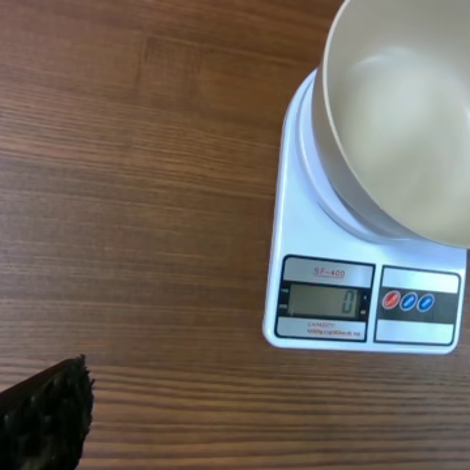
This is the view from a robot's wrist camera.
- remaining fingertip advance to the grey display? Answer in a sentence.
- Ignoring sideways offset, the grey display is ahead of the fingertips along the gripper's pointing direction by 16.7 cm.
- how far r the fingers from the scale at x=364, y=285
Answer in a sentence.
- The gap between the jaw tips and the scale is about 20.7 cm.
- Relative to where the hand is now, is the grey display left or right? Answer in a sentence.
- With respect to the fingers, the grey display is located on the right.
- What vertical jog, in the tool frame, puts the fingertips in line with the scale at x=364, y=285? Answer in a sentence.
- The up/down move of the end effector in its own frame that lines it up with the scale at x=364, y=285 is 8.9 cm down.
